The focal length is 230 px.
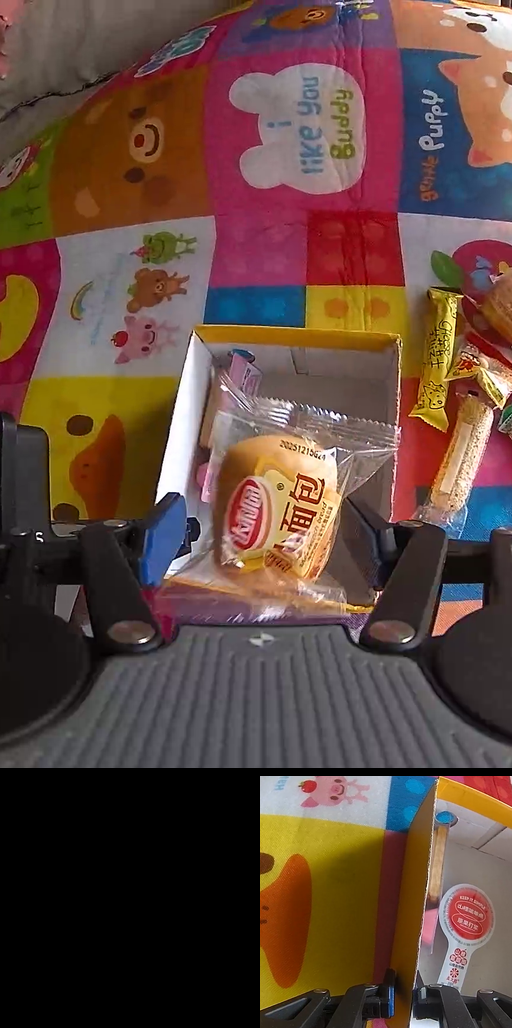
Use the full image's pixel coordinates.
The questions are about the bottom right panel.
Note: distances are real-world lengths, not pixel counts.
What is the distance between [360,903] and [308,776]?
0.155 metres

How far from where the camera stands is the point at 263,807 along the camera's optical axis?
0.640 ft

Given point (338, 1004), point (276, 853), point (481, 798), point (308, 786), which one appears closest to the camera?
point (338, 1004)

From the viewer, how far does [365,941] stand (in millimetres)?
188

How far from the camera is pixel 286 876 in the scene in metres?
0.184

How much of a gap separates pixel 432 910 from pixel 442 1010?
0.338 ft

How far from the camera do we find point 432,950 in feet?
0.620

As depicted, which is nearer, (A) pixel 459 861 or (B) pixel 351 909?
(B) pixel 351 909

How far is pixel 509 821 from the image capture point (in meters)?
0.175

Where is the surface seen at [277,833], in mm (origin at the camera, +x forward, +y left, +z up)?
(192, 101, 65)

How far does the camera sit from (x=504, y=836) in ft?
0.642

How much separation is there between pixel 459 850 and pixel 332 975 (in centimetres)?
17.0

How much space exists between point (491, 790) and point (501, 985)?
263 mm

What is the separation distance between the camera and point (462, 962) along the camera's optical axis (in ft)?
0.639

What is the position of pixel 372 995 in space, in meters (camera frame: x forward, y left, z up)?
(0.101, 0.007, -0.043)

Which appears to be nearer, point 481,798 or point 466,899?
point 481,798

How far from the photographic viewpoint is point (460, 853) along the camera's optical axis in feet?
0.732
